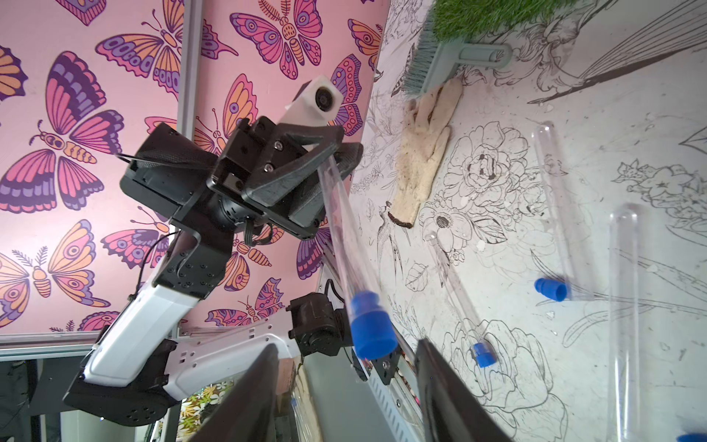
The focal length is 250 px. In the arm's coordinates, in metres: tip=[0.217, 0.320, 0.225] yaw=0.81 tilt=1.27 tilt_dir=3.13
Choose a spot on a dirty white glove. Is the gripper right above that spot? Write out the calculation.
Dirty white glove: at (428, 115)
Spot straight below the gripper: (622, 334)
Gap right in the picture ≈ -0.137 m
Gap up in the picture ≈ 0.267 m
Picture right, in the arm's axes = (cos(yaw), sin(yaw)) = (cos(0.81), sin(0.81)) = (0.689, 0.724)
Picture up, in the arm's axes = (-sin(yaw), cos(yaw)) = (-0.724, 0.689)
Move = gap right × picture right + gap up × picture up = -0.137 × (0.689, 0.724) + 0.267 × (-0.724, 0.689) = (-0.288, 0.085) m
Target = tip + move = (0.217, 0.320) + (-0.288, 0.085) = (-0.071, 0.405) m
Length of the move = √((-0.288)² + 0.085²) = 0.300 m
Lined up (within 0.02 m)? 0.300 ≥ 0.02, so no
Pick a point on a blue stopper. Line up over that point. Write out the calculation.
Blue stopper: at (553, 289)
Spot straight below the gripper: (622, 334)
Gap right in the picture ≈ -0.030 m
Gap up in the picture ≈ 0.031 m
Picture right, in the arm's axes = (cos(yaw), sin(yaw)) = (cos(0.81), sin(0.81)) = (0.689, 0.724)
Picture up, in the arm's axes = (-sin(yaw), cos(yaw)) = (-0.724, 0.689)
Move = gap right × picture right + gap up × picture up = -0.030 × (0.689, 0.724) + 0.031 × (-0.724, 0.689) = (-0.043, 0.000) m
Target = tip + move = (0.217, 0.320) + (-0.043, 0.000) = (0.174, 0.320) m
Length of the move = √((-0.043)² + 0.000²) = 0.043 m
Lined up already (within 0.02 m)? 0.043 ≥ 0.02, so no
